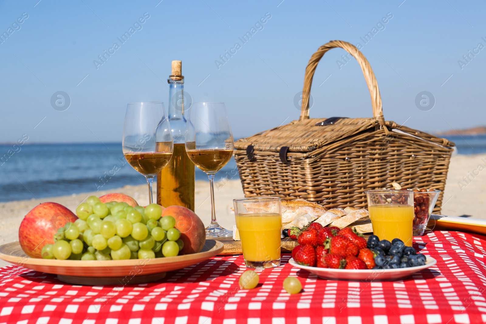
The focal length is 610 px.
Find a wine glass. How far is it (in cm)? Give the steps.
Position in the image: (210, 149)
Edge pixels: (206, 102), (217, 236)
Span in pixels = sqrt((217 - 206)**2 + (236 - 102)**2) = 134 px
Real span ~ 22.7 cm
Distance = focal length * real span / span in pixels = 610 * 22.7 / 134 = 103.3 cm
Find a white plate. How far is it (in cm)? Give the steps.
Position in the image: (366, 272)
Edge pixels: (290, 263), (436, 262)
Span in pixels = sqrt((436 - 290)**2 + (263 - 262)**2) = 146 px
Real span ~ 19.2 cm
Distance = focal length * real span / span in pixels = 610 * 19.2 / 146 = 80.2 cm
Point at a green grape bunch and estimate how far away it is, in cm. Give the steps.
Position in the image: (115, 233)
Edge pixels: (42, 248), (178, 230)
Span in pixels = sqrt((178 - 42)**2 + (248 - 230)**2) = 137 px
Real span ~ 18.4 cm
Distance = focal length * real span / span in pixels = 610 * 18.4 / 137 = 81.9 cm
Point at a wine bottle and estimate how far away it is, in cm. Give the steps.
Position in the image: (180, 160)
Edge pixels: (177, 60), (177, 203)
Span in pixels = 203 - 60 = 143 px
Real span ~ 25.5 cm
Distance = focal length * real span / span in pixels = 610 * 25.5 / 143 = 108.8 cm
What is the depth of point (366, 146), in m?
1.458
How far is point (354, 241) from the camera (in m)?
0.843
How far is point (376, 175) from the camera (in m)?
1.489
